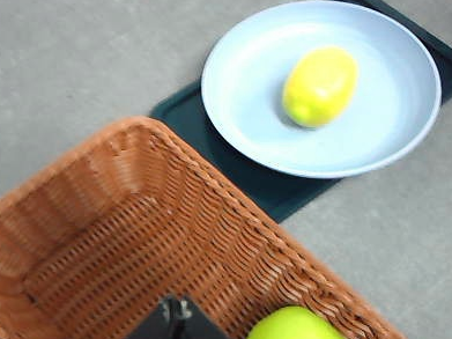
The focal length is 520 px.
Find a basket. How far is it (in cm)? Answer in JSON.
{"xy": [111, 243], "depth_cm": 42.7}
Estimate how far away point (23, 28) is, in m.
0.579
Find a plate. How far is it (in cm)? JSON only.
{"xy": [399, 103], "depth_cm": 46.4}
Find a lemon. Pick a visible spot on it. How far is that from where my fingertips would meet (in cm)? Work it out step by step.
Where the fingertips would meet: pixel (176, 313), depth ~ 13.3 cm
Lemon: pixel (320, 86), depth ~ 42.7 cm
Forward = object depth - fingertip depth = 42.7 - 13.3 = 29.4 cm
Right of the fingertips ~ 11.7 cm
Down from the fingertips ~ -12.6 cm
Distance = sqrt(forward**2 + right**2 + down**2) = sqrt(29.4**2 + 11.7**2 + (-12.6)**2) = 34.1 cm
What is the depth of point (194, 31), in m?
0.551
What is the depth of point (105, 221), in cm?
43.6
